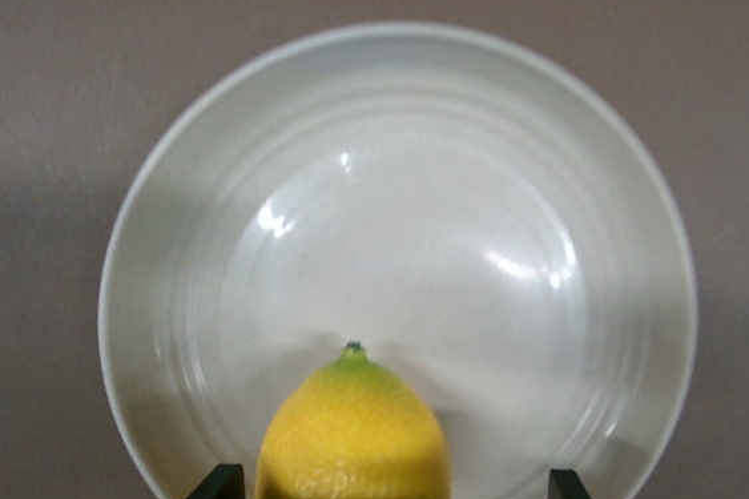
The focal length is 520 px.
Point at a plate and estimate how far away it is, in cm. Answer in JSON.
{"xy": [441, 212], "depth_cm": 18.9}
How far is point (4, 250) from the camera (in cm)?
18.1
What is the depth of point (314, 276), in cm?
18.7
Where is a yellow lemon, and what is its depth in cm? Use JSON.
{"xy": [353, 485], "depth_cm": 13.8}
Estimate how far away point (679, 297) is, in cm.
19.2
